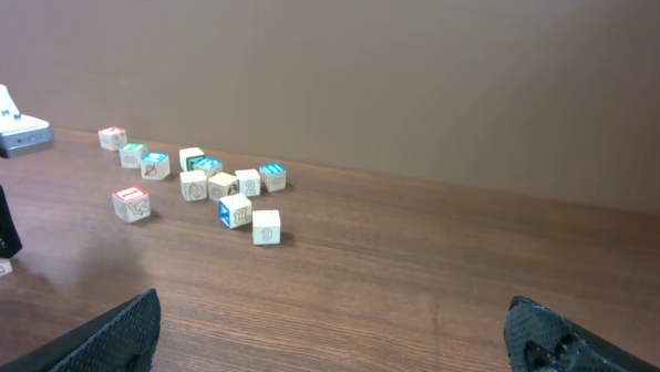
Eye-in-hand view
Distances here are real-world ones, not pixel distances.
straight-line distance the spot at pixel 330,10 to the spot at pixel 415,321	44 centimetres
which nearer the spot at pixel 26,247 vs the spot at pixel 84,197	the spot at pixel 26,247
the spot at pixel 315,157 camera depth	64 centimetres
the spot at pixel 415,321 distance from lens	33 centimetres
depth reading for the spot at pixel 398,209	52 centimetres
